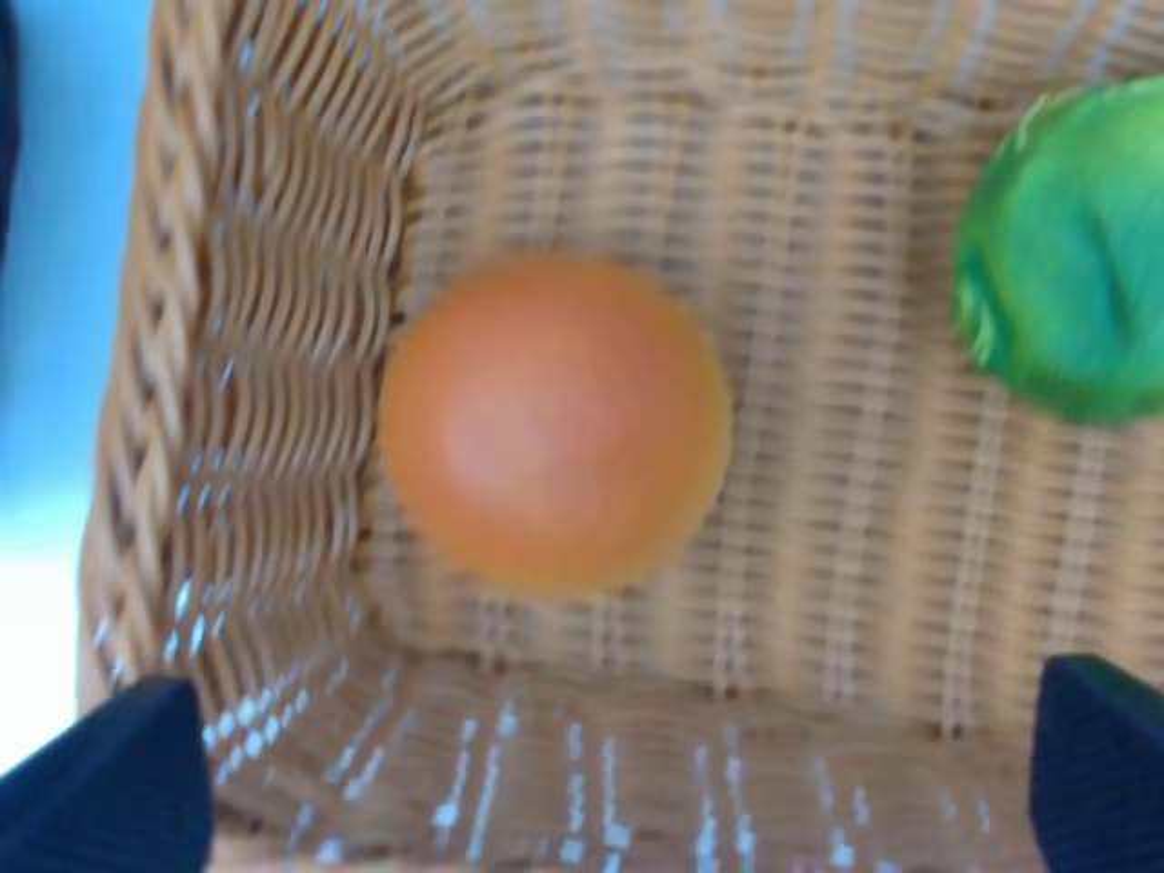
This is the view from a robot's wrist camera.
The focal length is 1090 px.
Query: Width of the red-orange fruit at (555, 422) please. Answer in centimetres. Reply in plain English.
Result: Side to side, the width of the red-orange fruit at (555, 422) is about 6.2 centimetres.
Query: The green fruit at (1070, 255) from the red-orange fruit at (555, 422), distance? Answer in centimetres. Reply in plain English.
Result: The estimated distance from the red-orange fruit at (555, 422) to the green fruit at (1070, 255) is 9.1 centimetres.
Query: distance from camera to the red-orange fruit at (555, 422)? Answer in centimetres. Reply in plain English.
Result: The red-orange fruit at (555, 422) appears at a camera distance of 18.3 centimetres.
